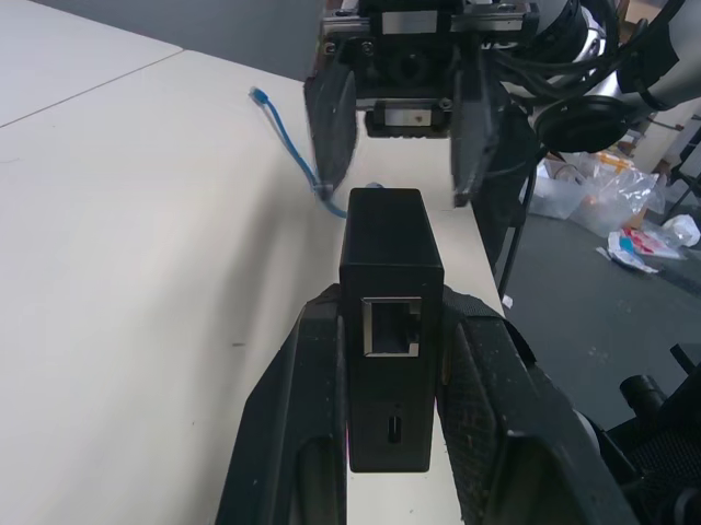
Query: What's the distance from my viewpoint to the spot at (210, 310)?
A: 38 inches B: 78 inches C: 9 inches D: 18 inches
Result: C
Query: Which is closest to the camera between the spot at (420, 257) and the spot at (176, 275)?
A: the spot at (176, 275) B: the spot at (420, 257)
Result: B
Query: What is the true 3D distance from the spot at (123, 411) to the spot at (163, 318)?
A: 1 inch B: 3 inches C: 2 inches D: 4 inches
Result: C
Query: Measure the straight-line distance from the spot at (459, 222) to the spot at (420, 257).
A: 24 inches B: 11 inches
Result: B
